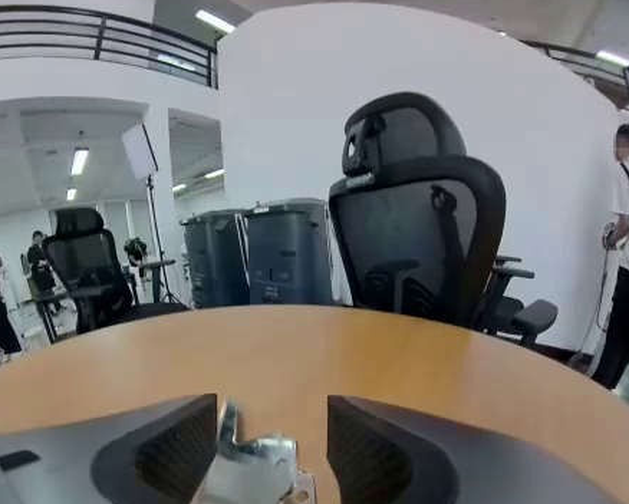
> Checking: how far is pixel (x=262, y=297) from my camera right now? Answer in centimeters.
167.7 centimeters.
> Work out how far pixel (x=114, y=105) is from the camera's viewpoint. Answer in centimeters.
157.6 centimeters.
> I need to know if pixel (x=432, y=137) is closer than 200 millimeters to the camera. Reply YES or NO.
NO.
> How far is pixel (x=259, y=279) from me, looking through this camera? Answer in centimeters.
167.3 centimeters.
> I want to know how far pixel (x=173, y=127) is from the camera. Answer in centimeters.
284.1 centimeters.
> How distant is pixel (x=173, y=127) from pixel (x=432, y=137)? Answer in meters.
3.882 meters.
